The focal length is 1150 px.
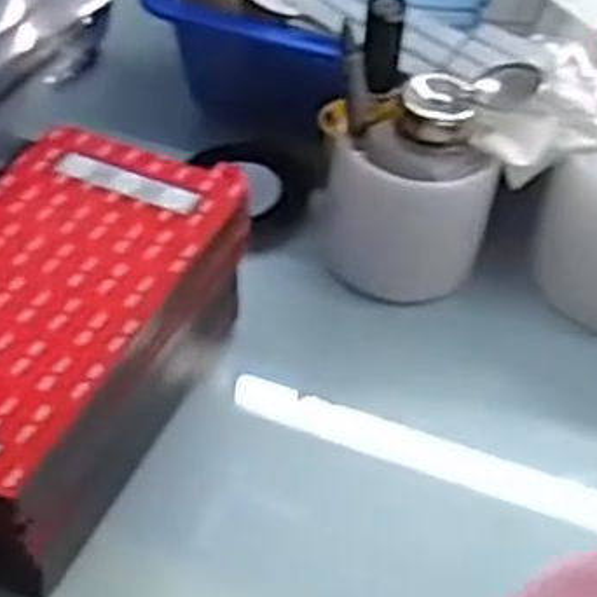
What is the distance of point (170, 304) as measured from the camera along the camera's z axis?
1.584 ft

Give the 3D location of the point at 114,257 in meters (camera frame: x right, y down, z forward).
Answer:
(-0.078, -0.017, 0.482)

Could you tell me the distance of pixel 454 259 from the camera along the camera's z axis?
0.625 m

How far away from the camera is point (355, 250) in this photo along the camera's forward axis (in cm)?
62.4

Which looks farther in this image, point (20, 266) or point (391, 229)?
point (391, 229)

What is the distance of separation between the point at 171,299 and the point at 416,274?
0.579 ft

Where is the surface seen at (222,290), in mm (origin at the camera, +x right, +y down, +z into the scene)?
(-37, -4, 561)

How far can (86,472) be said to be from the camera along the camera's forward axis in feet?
1.509

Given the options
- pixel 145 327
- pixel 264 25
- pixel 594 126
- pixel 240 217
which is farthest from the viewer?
pixel 264 25

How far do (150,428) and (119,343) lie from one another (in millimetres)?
89

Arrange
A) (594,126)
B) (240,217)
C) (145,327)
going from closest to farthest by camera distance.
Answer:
(145,327) → (240,217) → (594,126)

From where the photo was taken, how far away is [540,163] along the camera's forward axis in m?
0.599

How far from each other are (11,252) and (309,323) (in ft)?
0.700

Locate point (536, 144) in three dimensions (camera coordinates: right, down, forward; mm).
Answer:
(120, -78, 595)

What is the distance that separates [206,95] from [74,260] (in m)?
0.257

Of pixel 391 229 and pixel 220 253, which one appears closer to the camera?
pixel 220 253

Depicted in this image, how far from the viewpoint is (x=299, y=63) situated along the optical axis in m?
0.651

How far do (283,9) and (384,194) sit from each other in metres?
0.134

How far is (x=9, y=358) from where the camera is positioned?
1.421ft

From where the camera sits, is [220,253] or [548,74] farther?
[548,74]

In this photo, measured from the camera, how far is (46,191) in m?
0.510

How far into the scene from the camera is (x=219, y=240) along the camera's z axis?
506 mm

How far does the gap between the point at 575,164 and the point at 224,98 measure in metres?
0.217
